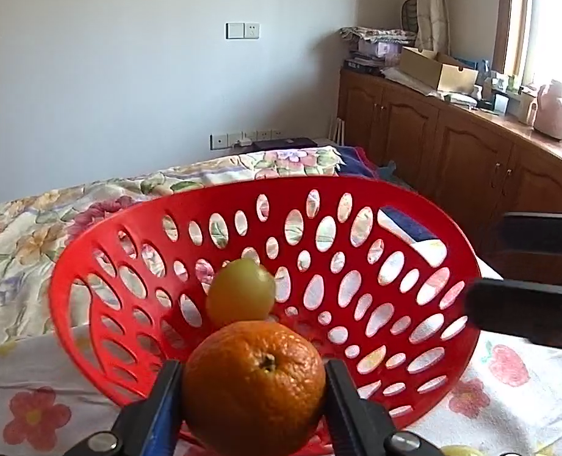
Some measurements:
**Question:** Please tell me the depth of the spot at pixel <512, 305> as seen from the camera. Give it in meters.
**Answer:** Roughly 0.10 m

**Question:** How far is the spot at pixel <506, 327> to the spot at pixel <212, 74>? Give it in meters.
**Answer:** Roughly 1.90 m

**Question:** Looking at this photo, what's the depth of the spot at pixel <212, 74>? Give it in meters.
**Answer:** Roughly 1.77 m

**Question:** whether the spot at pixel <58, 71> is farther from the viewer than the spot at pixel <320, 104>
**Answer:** No

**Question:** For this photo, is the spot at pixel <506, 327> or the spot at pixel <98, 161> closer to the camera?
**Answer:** The spot at pixel <506, 327>

